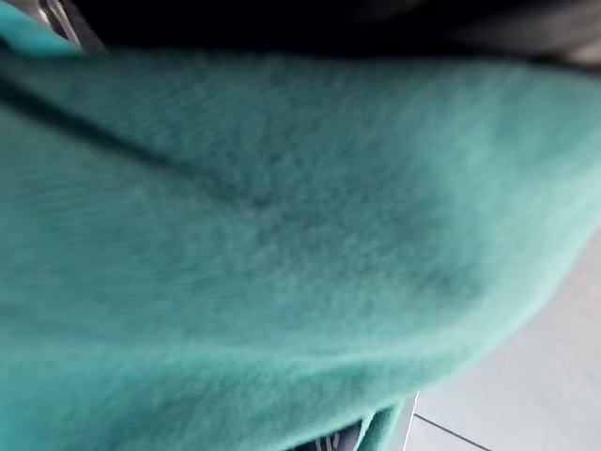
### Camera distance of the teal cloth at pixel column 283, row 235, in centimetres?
Somewhere near 5.7 centimetres.

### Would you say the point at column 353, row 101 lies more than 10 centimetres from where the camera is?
No.

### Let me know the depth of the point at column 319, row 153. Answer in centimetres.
It's 5.3 centimetres away.

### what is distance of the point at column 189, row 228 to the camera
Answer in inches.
Looks like 2.1 inches.

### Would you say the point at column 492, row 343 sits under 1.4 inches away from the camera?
No.

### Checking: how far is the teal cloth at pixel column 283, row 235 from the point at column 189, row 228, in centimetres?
Looks like 1.8 centimetres.

